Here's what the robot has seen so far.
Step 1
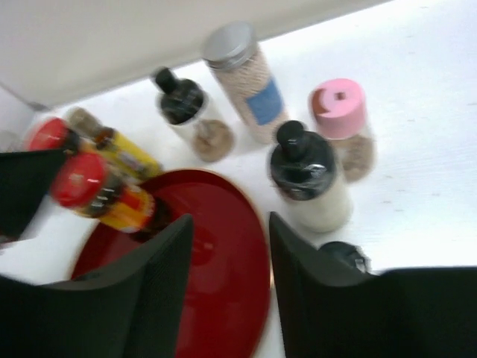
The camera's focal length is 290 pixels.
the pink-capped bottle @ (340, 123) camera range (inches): 10.2
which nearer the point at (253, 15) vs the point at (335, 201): point at (335, 201)
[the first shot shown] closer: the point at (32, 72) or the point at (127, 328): point at (127, 328)
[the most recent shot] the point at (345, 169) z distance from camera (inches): 12.6
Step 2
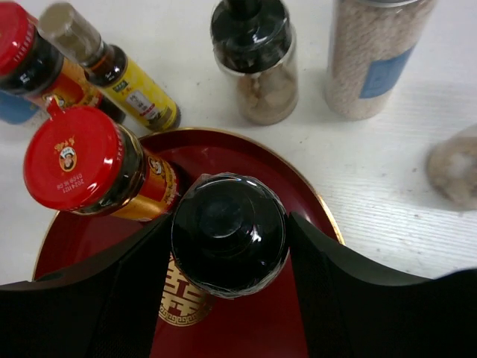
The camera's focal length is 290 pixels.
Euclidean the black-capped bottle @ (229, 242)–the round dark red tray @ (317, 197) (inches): 5.5
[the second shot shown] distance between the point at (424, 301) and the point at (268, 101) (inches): 9.1
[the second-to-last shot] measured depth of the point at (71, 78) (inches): 27.5
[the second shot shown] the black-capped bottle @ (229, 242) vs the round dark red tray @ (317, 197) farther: round dark red tray
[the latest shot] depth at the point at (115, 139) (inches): 6.7
